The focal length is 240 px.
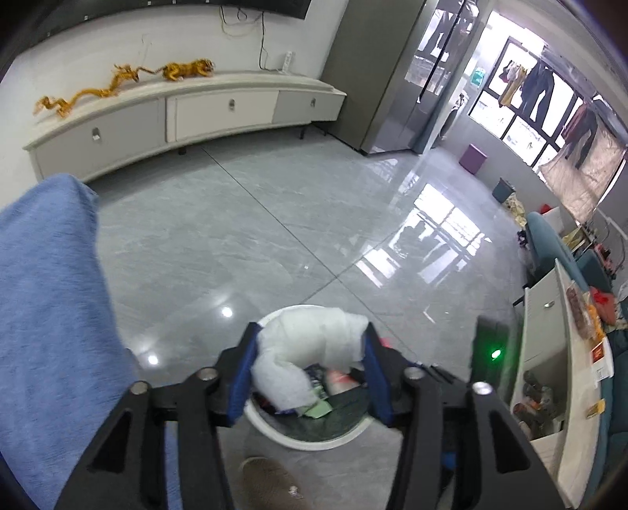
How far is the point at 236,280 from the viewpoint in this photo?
72.9 cm

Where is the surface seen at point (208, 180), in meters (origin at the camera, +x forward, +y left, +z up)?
(0.968, 0.458, 0.377)

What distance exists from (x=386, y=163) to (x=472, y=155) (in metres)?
2.012

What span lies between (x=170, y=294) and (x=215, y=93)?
87.5 centimetres

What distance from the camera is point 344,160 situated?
1455 mm

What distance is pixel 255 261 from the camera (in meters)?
0.790

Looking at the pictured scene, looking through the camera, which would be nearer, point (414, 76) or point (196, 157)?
point (196, 157)

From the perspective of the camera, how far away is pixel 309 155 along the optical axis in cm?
135.2

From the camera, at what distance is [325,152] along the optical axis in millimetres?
1436

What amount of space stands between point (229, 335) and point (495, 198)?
3413 mm

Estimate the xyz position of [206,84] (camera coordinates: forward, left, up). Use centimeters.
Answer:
(74.5, 44.5, 77.1)

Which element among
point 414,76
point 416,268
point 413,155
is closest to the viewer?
point 416,268

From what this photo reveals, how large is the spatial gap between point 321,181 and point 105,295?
1.165 m

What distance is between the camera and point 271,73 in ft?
3.647

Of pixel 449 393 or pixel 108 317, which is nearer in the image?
pixel 449 393

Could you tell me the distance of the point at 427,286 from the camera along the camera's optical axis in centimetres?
97.1

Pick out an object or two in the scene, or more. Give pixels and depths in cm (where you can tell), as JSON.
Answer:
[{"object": "white round trash bin", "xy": [304, 445], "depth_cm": 27.4}, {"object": "long white TV cabinet", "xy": [196, 114], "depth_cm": 83.7}, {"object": "crumpled white tissue", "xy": [314, 345]}]

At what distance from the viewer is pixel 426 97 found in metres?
1.454
